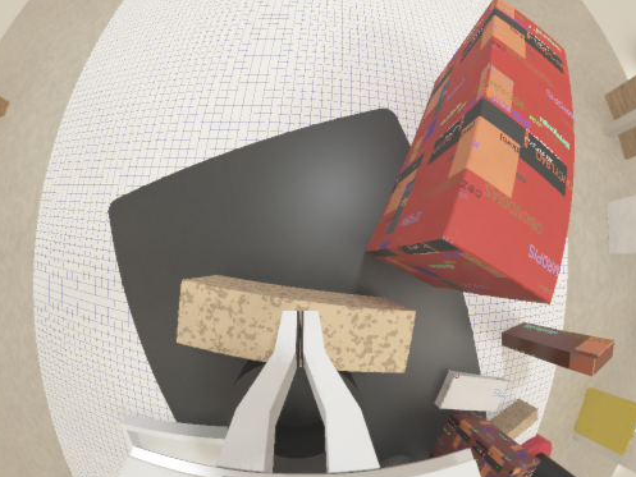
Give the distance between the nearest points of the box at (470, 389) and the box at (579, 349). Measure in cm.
3

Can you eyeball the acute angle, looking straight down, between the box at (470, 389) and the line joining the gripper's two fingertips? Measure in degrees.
20

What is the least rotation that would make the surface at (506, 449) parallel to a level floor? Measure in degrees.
90

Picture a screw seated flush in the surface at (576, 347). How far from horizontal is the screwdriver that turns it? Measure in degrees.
1

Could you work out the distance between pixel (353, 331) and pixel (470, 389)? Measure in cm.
17

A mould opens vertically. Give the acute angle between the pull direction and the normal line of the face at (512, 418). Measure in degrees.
89

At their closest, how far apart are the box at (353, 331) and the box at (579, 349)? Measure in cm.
14

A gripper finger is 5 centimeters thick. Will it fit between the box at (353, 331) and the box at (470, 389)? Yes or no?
Yes.

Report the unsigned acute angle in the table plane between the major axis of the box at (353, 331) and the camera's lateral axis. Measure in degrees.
7

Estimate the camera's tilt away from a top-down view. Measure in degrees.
6

